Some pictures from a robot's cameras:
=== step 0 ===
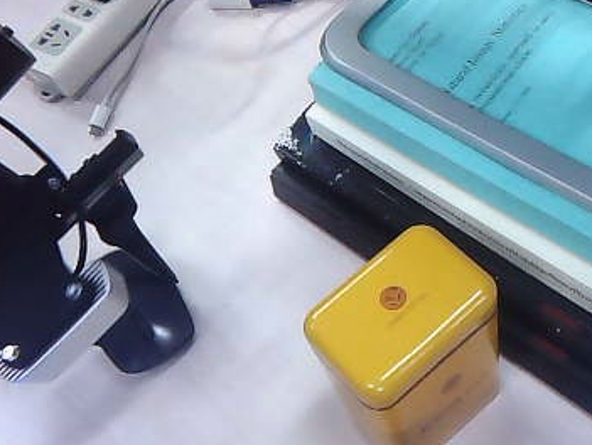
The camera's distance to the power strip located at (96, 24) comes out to 66.8 centimeters.
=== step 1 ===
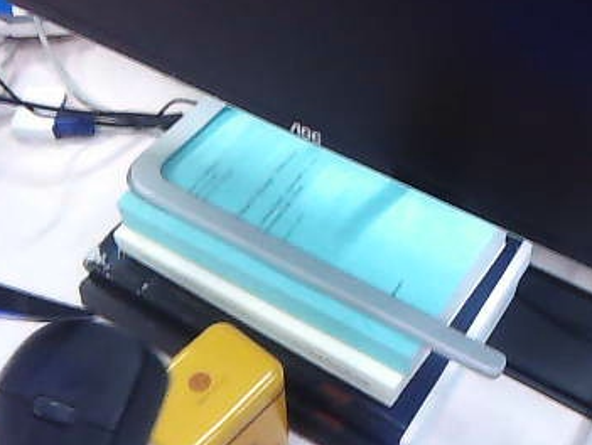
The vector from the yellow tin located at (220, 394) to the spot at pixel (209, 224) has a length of 15.8 centimeters.
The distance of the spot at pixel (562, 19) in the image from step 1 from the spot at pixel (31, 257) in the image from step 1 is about 49.9 centimeters.
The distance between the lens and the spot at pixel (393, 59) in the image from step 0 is 48.6 centimeters.
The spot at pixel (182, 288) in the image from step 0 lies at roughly 55.2 centimeters from the camera.
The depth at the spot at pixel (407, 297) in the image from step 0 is 35.5 centimeters.
